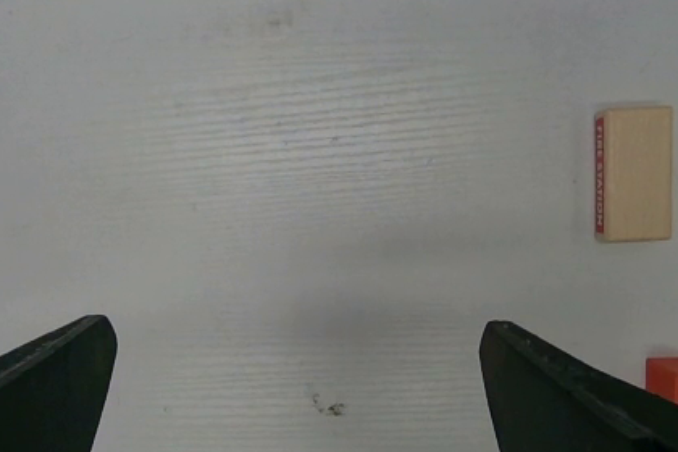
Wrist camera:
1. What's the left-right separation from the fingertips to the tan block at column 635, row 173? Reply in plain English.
Measured left/right from the fingertips, the tan block at column 635, row 173 sits 5.7 inches to the right.
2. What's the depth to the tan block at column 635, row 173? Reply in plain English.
The estimated depth of the tan block at column 635, row 173 from the camera is 10.9 inches.
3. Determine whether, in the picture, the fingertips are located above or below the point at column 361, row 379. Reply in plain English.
In the picture, the fingertips are above the point at column 361, row 379.
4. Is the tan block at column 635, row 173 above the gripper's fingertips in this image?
Yes.
